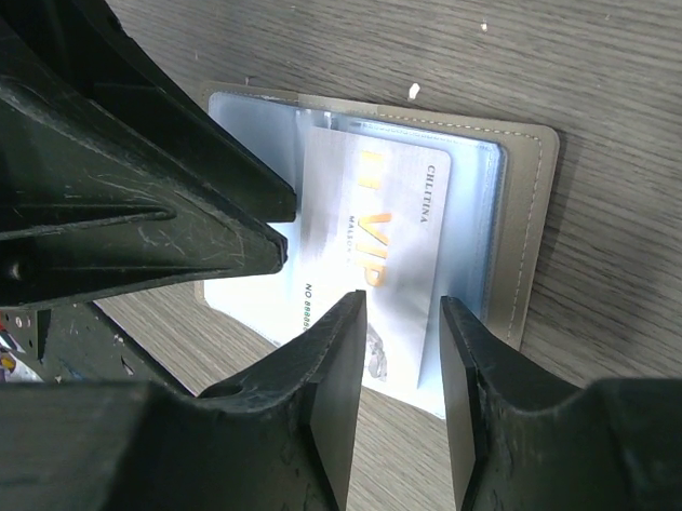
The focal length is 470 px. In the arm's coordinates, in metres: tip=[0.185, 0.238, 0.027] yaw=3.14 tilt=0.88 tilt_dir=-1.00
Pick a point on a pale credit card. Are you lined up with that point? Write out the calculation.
Pale credit card: pixel (379, 246)
Spot straight below the gripper: (412, 300)
Offset right in the picture ≈ -0.012 m
Offset up in the picture ≈ 0.017 m
Picture right, in the arm's axes = (cos(yaw), sin(yaw)) = (cos(3.14), sin(3.14)) = (-1.000, 0.002)
Picture up, in the arm's axes = (-sin(yaw), cos(yaw)) = (-0.002, -1.000)
Move = offset right × picture right + offset up × picture up = -0.012 × (-1.000, 0.002) + 0.017 × (-0.002, -1.000) = (0.012, -0.017) m
Target = tip + move = (0.185, 0.238) + (0.012, -0.017) = (0.197, 0.221) m
Length of the move = √(0.012² + (-0.017)²) = 0.021 m
Lined up (within 0.02 m)? 0.021 ≥ 0.02, so no
